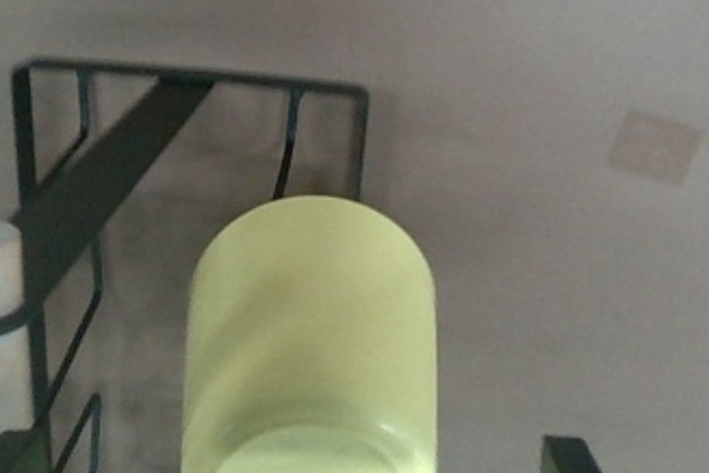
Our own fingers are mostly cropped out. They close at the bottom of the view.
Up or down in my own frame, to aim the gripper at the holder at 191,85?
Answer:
Move the gripper up.
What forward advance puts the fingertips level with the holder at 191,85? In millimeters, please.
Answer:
Estimated 146 mm.
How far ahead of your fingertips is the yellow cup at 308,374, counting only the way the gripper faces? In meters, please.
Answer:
Close to 0.036 m.
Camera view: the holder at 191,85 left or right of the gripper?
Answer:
Left, as far as I can tell.
